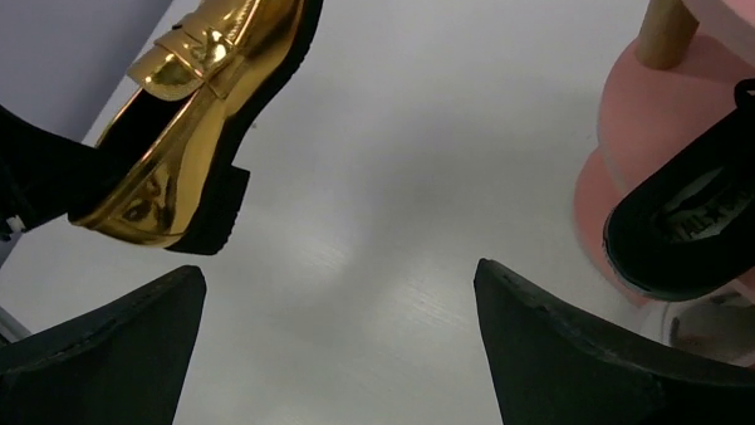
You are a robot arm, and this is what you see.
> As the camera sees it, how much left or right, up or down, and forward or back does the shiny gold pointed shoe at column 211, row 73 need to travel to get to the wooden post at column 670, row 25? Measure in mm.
right: 259, up: 20 and back: 26
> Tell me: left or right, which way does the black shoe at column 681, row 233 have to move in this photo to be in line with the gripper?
left
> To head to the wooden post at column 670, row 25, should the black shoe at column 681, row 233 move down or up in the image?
up
